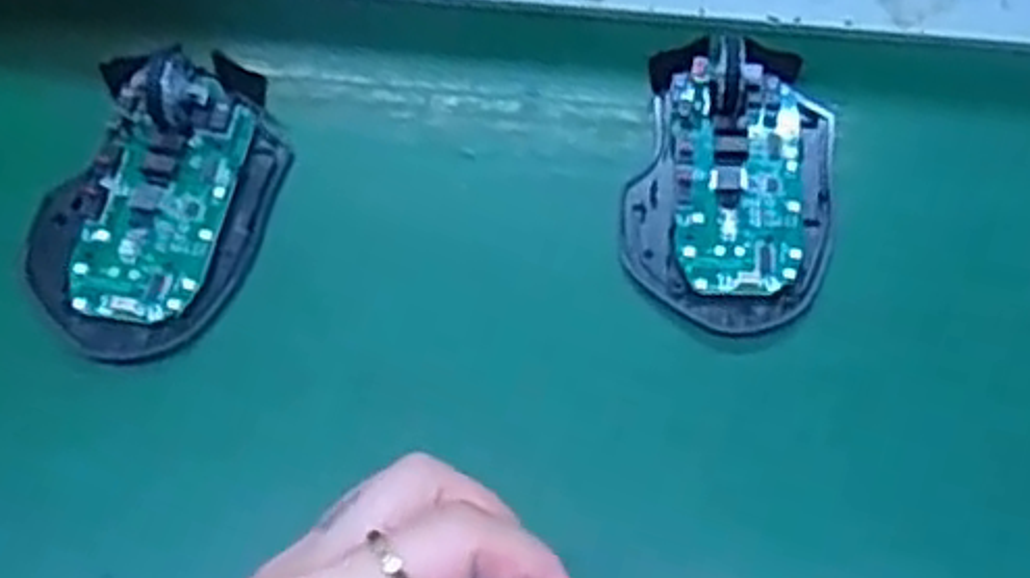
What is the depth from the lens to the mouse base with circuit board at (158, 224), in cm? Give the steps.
Edge pixels: (225, 53), (92, 359)
Physical size parallel to the image plane ≈ 11.7 cm
Apparent size = sqrt((225 - 92)^2 + (359 - 53)^2) = 334 px
Focal length ≈ 1210 px
Distance = focal length * physical size / apparent size = 1210 * 11.7 / 334 = 42.4 cm
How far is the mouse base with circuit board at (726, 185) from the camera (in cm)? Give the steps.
Edge pixels: (726, 34), (726, 337)
Physical size parallel to the image plane ≈ 10.9 cm
Apparent size = 337 - 34 = 303 px
Distance = focal length * physical size / apparent size = 1210 * 10.9 / 303 = 43.5 cm
